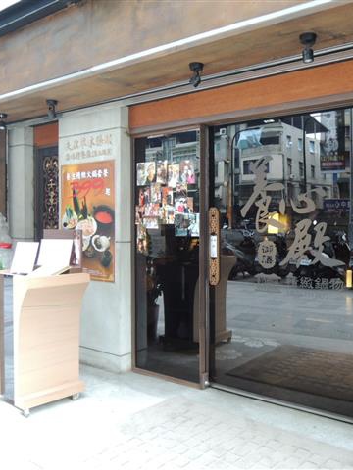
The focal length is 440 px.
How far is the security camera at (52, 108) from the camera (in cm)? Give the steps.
Edges: (52, 98), (50, 117)
Real size ≈ 18.5 cm
Size in pixels = √((52 − 50)² + (117 − 98)²) = 19 px
Distance from the camera = focal length × real size / size in pixels = 440 × 18.5 / 19 = 428.4 cm
